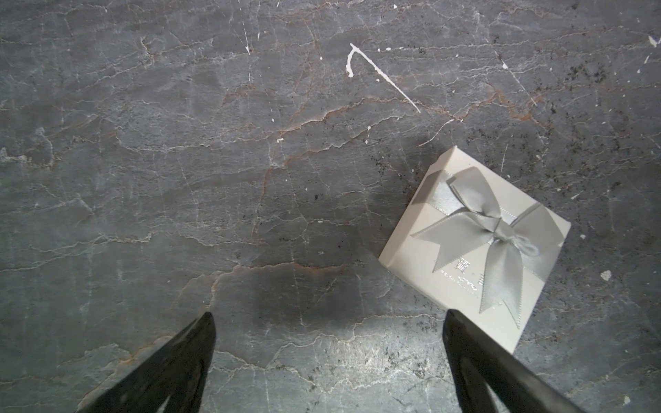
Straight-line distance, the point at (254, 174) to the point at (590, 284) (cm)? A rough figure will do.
Looks like 24 cm.

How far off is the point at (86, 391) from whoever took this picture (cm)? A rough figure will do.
Its depth is about 13 cm.

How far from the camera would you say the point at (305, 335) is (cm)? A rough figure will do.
14 cm or so.

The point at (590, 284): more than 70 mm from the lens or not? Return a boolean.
true

